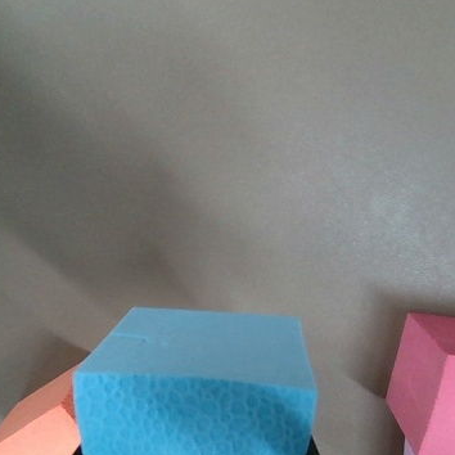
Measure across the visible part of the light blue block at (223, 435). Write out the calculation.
Actual span ≈ 5.8 cm
Edge pixels: (81, 435), (310, 435)
Span in the image = 310 − 81 = 229 px
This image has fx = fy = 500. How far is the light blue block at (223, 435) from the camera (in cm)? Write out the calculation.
Depth = focal length × actual span / span in the image = 500 × 5.8 / 229 = 12.7 cm
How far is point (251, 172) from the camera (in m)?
0.275
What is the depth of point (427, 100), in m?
0.264
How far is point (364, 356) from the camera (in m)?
0.301
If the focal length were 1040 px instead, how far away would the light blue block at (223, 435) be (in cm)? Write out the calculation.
Depth = focal length × actual span / span in the image = 1040 × 5.8 / 229 = 26.3 cm
